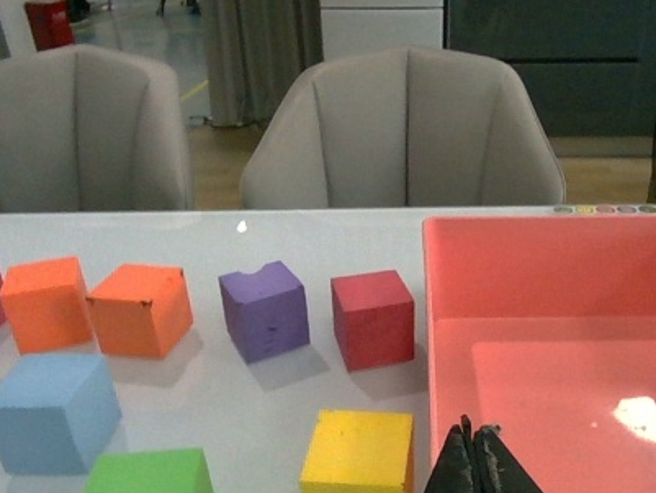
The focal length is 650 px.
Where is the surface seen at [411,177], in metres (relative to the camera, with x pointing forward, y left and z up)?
(1.063, -0.137, 0.110)

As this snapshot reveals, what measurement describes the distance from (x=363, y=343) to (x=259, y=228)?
32.8cm

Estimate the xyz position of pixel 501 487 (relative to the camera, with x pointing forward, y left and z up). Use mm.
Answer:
(78, -22, -30)

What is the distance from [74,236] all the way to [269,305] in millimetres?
394

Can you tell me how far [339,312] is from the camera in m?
0.55

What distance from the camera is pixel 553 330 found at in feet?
1.90

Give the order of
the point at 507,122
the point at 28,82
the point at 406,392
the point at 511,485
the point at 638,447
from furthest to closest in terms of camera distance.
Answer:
the point at 28,82 → the point at 507,122 → the point at 406,392 → the point at 638,447 → the point at 511,485

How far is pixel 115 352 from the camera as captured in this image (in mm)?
593

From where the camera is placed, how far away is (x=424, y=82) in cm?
103.6

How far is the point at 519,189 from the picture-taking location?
967 millimetres

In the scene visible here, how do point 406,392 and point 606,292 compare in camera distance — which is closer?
point 406,392

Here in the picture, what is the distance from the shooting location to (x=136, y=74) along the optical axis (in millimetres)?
1060

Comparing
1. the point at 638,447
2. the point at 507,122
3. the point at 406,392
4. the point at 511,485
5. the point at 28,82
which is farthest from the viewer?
the point at 28,82

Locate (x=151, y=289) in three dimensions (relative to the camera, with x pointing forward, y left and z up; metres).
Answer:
(0.575, 0.150, -0.038)

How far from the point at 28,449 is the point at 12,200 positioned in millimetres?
780

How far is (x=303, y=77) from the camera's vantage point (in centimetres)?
106.0

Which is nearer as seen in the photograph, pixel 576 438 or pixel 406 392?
pixel 576 438

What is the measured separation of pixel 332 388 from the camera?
53.4 cm

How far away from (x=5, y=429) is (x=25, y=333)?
16.3cm

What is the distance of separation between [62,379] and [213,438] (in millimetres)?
113

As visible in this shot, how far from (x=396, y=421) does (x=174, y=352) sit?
271 millimetres

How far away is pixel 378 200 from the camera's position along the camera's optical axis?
3.521ft

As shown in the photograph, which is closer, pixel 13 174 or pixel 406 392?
pixel 406 392
